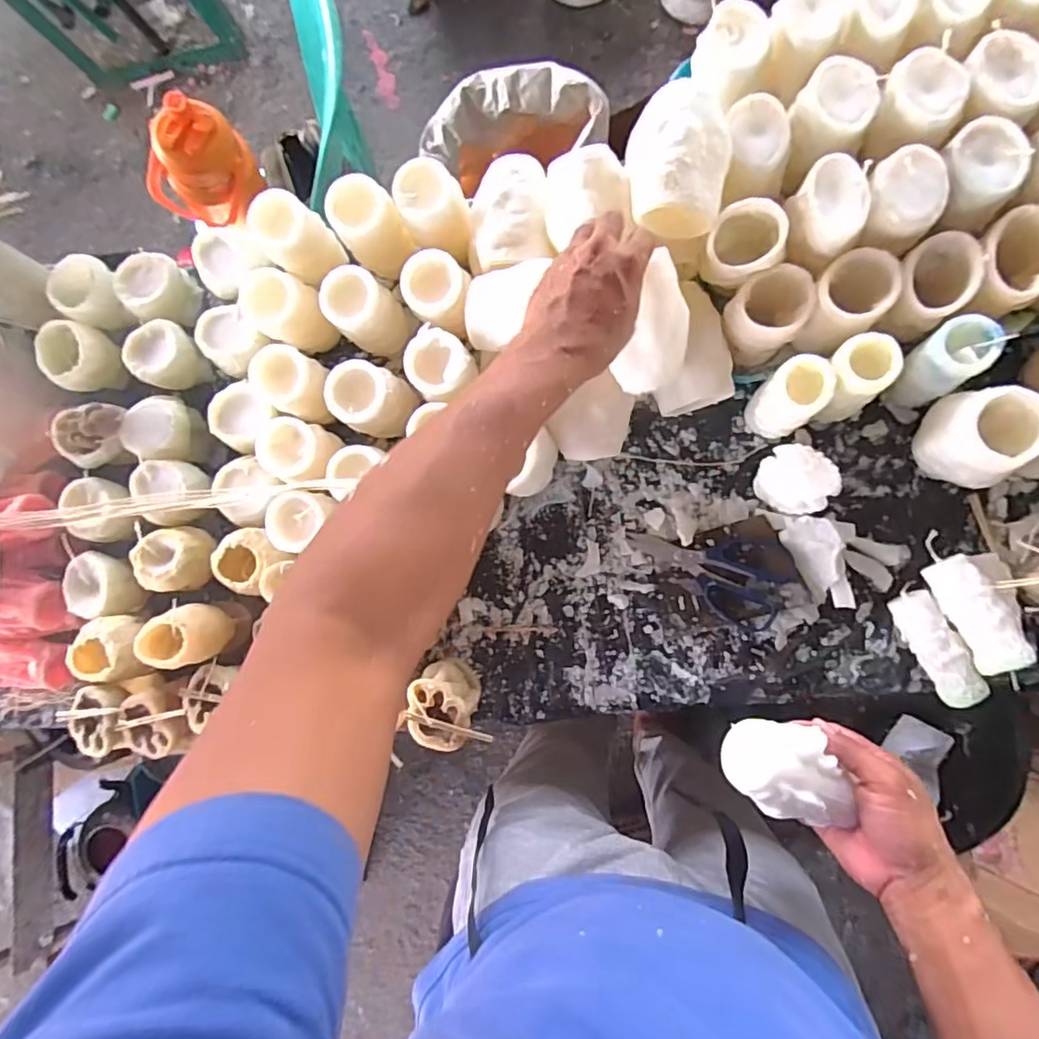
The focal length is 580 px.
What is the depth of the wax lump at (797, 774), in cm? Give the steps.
Opposite edges: (723, 773), (847, 773)
Real size ≈ 9.4 cm
Size in pixels = 847 - 723 = 124 px
Distance from the camera = focal length * real size / size in pixels = 580 * 9.4 / 124 = 44.0 cm
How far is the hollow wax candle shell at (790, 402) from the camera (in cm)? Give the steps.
Opposite edges: (749, 431), (829, 361)
Real size ≈ 10.0 cm
Size in pixels = sqrt((829 - 749)^2 + (431 - 361)^2) = 106 px
Distance from the camera = focal length * real size / size in pixels = 580 * 10.0 / 106 = 54.7 cm
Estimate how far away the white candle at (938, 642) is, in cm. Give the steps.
Opposite edges: (902, 592), (975, 705)
Real size ≈ 12.4 cm
Size in pixels = sqrt((975 - 902)^2 + (705 - 592)^2) = 135 px
Distance from the camera = focal length * real size / size in pixels = 580 * 12.4 / 135 = 53.3 cm
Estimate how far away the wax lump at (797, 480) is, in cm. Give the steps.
Opposite edges: (752, 481), (842, 481)
Real size ≈ 8.3 cm
Size in pixels = 842 - 752 = 90 px
Distance from the camera = focal length * real size / size in pixels = 580 * 8.3 / 90 = 53.5 cm
